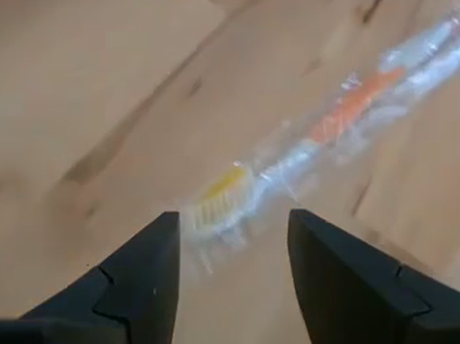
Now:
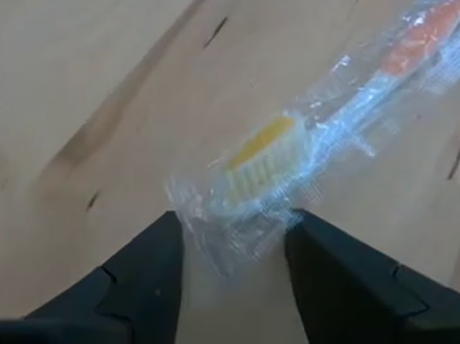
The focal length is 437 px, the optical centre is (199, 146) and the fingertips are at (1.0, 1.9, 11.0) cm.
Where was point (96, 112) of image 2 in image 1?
[98, 144]
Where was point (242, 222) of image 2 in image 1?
[206, 243]
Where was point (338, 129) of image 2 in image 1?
[275, 179]
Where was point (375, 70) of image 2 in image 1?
[304, 138]
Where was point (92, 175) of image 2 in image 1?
[93, 192]
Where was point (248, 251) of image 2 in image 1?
[212, 265]
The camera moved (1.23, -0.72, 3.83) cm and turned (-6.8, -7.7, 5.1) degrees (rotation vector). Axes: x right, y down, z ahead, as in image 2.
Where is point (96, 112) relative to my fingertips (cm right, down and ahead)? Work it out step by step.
In image 1: (98, 144)
Lens distortion: small
Corrected for the turn = (98, 144) rotated by (6.8, 7.7, -5.1) degrees = (156, 99)
Shift in x = 156 - 96 = 60 px
Pixels from centre = 156 - 199 = -43 px
Depth = (focal length × move right - pixels from centre × move ahead) / shift = (437 × 1.23 - (-43) × 3.83) / 60 = (537.51 - (-164.69)) / 60 = 702.2 / 60 = 11.7 cm
Right of the camera = (x - centre x) × depth / focal length = (96 - 199) × 11.7 / 437 = -2.8 cm
Down from the camera = (y - centre y) × depth / focal length = (112 - 146) × 11.7 / 437 = -0.9 cm
From the fingertips = (right, down, depth) - fingertips = (-2.8, -0.9, 11.7) - (1.0, 1.9, 11.0) = (-3.8, -2.8, 0.7) cm
Between the fingers? no
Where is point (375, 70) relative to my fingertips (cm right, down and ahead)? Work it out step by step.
In image 1: (304, 138)
Lens distortion: small
Corrected for the turn = (304, 138) rotated by (6.8, 7.7, -5.1) degrees = (367, 72)
Shift in x = 367 - 375 = -8 px, too small to triangulate
Estimated depth ≈ 12.4 cm
Right of the camera = (x - centre x) × depth / focal length = (375 - 199) × 12.4 / 437 = 5.0 cm
Down from the camera = (y - centre y) × depth / focal length = (70 - 146) × 12.4 / 437 = -2.2 cm
From the fingertips = (right, down, depth) - fingertips = (5.0, -2.2, 12.4) - (1.0, 1.9, 11.0) = (4.0, -4.1, 1.4) cm
Between the fingers? no
